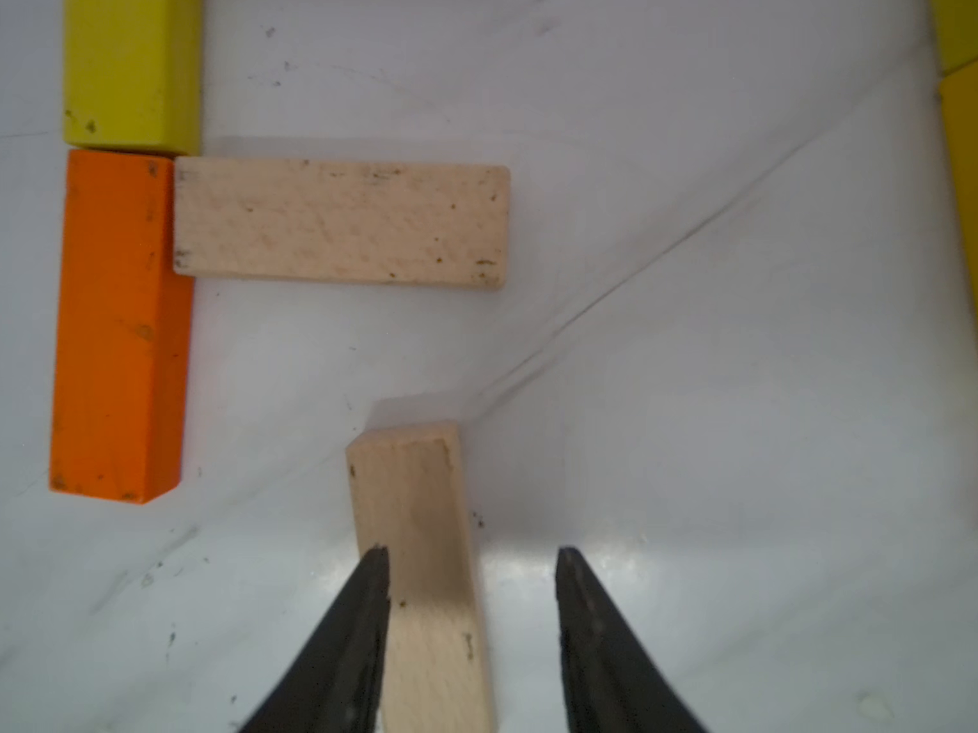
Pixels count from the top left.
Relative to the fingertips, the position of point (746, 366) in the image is higher.
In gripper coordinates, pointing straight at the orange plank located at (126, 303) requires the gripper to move up.
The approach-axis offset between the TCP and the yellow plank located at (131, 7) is 7.1 cm.
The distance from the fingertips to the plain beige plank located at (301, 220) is 9.1 cm.
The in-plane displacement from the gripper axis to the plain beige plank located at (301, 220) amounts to 4.4 cm to the left and 6.3 cm up.
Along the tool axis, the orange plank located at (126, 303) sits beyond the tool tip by 4.3 cm.
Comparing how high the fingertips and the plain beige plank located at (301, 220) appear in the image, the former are lower.
